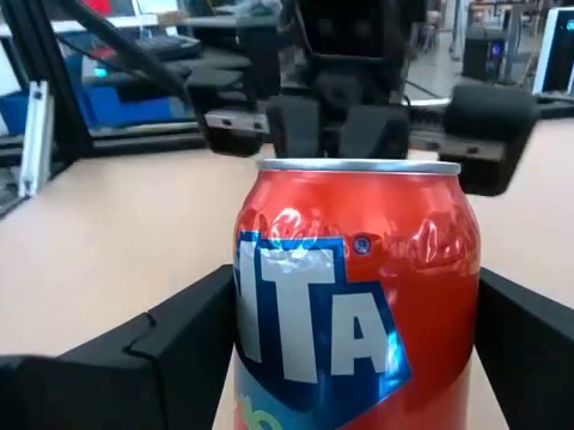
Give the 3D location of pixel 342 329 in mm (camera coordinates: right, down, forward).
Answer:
(11, 23, 77)

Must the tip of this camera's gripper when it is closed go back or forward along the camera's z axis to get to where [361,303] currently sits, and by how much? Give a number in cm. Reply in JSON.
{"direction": "back", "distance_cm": 3.1}

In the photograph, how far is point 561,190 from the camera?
13.99 inches

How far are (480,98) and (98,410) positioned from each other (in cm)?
19.5

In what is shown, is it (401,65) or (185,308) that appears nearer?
(185,308)

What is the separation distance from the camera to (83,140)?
0.55m

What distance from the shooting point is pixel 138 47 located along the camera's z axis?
1.612 feet

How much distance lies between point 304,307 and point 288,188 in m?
0.03

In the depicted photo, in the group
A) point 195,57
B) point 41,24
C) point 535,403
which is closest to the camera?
point 535,403

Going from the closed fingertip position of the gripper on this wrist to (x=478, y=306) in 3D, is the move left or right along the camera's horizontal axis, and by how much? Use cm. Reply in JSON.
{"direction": "right", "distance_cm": 2.7}

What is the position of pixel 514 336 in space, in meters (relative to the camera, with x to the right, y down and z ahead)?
(0.048, 0.026, 0.077)

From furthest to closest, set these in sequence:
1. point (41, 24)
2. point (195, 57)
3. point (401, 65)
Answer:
1. point (195, 57)
2. point (41, 24)
3. point (401, 65)

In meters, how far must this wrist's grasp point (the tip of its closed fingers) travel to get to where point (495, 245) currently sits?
0.23

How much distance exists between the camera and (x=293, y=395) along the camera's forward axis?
8.1 centimetres

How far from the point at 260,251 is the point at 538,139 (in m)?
0.53

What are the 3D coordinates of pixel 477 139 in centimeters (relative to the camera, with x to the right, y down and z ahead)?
(9.7, -3.8, 18.8)

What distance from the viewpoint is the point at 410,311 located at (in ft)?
0.25

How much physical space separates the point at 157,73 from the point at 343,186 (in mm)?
491

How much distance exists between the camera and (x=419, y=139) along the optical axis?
0.642 ft

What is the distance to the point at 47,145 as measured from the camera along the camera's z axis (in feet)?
1.63

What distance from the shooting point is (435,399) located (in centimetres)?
8.1

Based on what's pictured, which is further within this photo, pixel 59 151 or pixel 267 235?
pixel 59 151

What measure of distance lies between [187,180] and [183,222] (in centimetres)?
10.2

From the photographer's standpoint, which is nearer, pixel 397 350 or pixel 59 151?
pixel 397 350

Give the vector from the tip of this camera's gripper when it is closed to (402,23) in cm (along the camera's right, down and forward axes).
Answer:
(3.7, -11.4, 7.9)

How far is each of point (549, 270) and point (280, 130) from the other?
0.21 metres

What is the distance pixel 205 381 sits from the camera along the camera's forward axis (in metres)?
0.08
